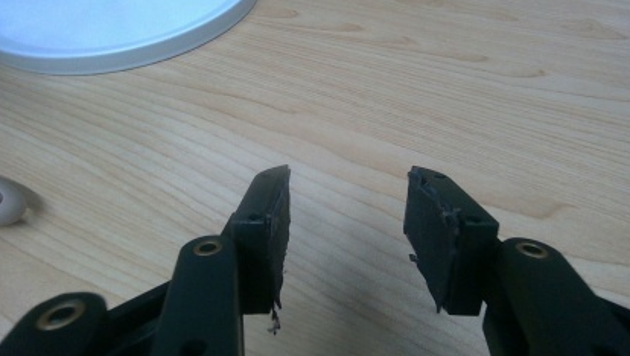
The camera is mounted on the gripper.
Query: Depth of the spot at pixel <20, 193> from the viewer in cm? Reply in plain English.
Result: Somewhere near 14.1 centimeters.
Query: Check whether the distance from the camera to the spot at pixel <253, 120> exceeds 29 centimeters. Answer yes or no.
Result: No
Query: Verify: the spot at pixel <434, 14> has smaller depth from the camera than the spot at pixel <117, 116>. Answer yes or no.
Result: No
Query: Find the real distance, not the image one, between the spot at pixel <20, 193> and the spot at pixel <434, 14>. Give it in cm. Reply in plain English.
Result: Around 26.8 centimeters, point to point.
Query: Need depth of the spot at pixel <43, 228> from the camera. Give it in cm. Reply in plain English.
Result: Somewhere near 14.2 centimeters.
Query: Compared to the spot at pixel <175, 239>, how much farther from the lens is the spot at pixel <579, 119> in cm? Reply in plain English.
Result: The gap is 3.7 centimeters.
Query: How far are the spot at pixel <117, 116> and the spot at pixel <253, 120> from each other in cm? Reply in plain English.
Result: Best guess: 7.6 centimeters.
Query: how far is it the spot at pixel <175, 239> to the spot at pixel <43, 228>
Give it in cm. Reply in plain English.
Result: I get 5.9 centimeters.
